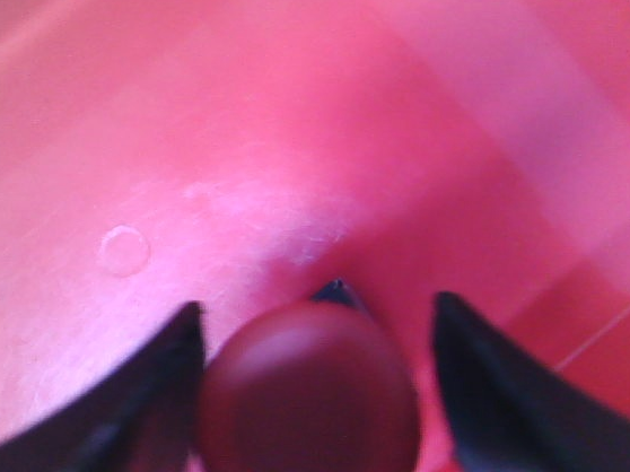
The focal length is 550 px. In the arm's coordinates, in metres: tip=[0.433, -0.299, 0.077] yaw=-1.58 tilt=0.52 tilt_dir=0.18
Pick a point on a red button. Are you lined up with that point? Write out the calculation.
Red button: at (307, 393)
Spot straight below the gripper: (329, 340)
Offset right in the picture: about -0.001 m
Offset up in the picture: about -0.006 m
Picture right, in the arm's axes = (cos(yaw), sin(yaw)) = (cos(-1.58), sin(-1.58)) = (-0.009, -1.000)
Picture up, in the arm's axes = (-sin(yaw), cos(yaw)) = (1.000, -0.009)
Move = offset right * picture right + offset up * picture up = -0.001 * (-0.009, -1.000) + (-0.006) * (1.000, -0.009) = (-0.006, 0.001) m
Target = tip + move = (0.433, -0.299) + (-0.006, 0.001) = (0.427, -0.298) m
Length of the move = sqrt((-0.006)^2 + 0.001^2) = 0.006 m
Lined up (within 0.02 m)? 0.006 < 0.02, so yes
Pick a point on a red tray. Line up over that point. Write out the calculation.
Red tray: at (298, 101)
Spot straight below the gripper: (329, 340)
Offset right in the picture: about -0.013 m
Offset up in the picture: about 0.067 m
Picture right, in the arm's axes = (cos(yaw), sin(yaw)) = (cos(-1.58), sin(-1.58)) = (-0.009, -1.000)
Picture up, in the arm's axes = (-sin(yaw), cos(yaw)) = (1.000, -0.009)
Move = offset right * picture right + offset up * picture up = -0.013 * (-0.009, -1.000) + 0.067 * (1.000, -0.009) = (0.067, 0.012) m
Target = tip + move = (0.433, -0.299) + (0.067, 0.012) = (0.500, -0.287) m
Length of the move = sqrt(0.067^2 + 0.012^2) = 0.068 m
Lined up before moving (within 0.02 m)? 0.068 >= 0.02, so no
